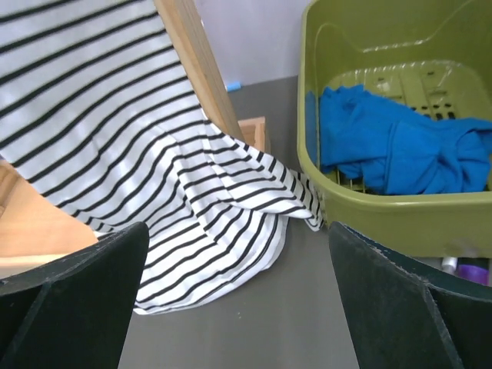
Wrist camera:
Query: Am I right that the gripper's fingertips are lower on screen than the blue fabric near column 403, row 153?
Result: yes
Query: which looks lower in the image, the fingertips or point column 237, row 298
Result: point column 237, row 298
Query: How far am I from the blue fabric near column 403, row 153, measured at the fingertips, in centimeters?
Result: roughly 28.8 cm
